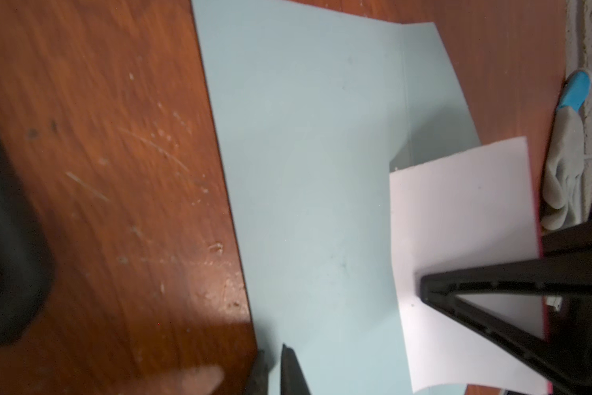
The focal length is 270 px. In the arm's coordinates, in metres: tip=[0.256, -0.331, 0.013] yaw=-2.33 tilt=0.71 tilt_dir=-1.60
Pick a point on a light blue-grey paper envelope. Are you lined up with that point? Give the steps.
Light blue-grey paper envelope: at (338, 103)
Where the gripper would land if it went straight down: (261, 354)
Offset right in the image ~ 0.039 m
Offset up in the image ~ 0.094 m
Image right, in the arm's axes = (cos(yaw), sin(yaw)) = (cos(-2.33), sin(-2.33)) = (-0.688, -0.725)
Image up, in the arm's axes = (-sin(yaw), cos(yaw)) = (0.725, -0.688)
Move = offset right * image right + offset up * image up = 0.039 * (-0.688, -0.725) + 0.094 * (0.725, -0.688) = (0.041, -0.093) m
Goal = tip + move = (0.256, -0.331) + (0.041, -0.093) = (0.297, -0.424) m
Length of the move = sqrt(0.041**2 + (-0.093)**2) = 0.102 m
Lined up (within 0.02 m)? 0.102 >= 0.02, so no
